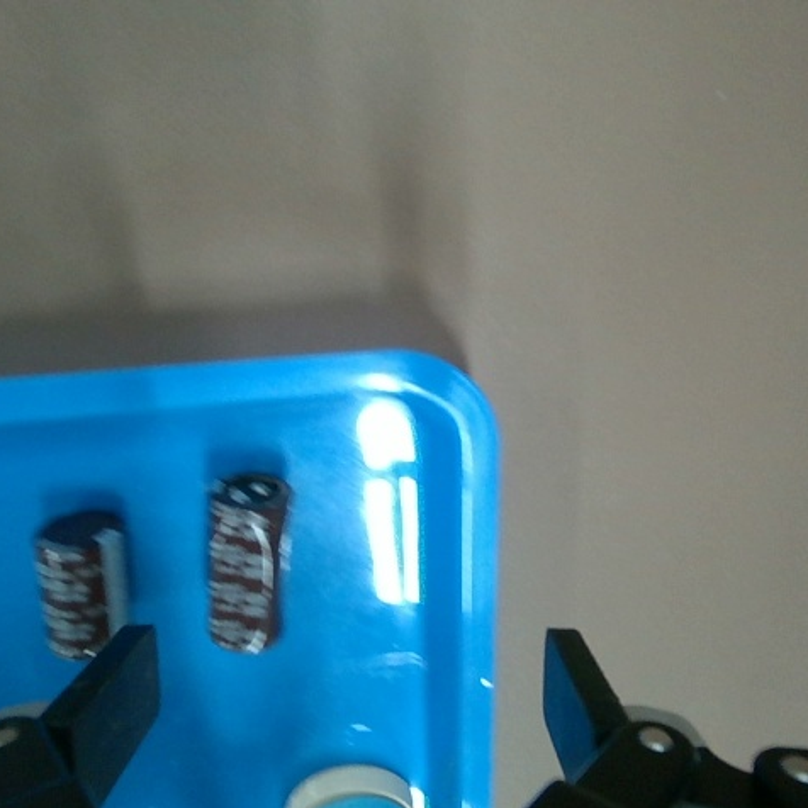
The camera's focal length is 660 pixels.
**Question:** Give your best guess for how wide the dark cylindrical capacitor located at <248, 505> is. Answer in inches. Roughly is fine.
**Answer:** 1 in

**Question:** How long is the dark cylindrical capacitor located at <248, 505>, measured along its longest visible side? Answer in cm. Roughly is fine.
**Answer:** 7 cm

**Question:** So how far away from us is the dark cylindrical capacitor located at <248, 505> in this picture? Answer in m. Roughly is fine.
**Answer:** 0.23 m

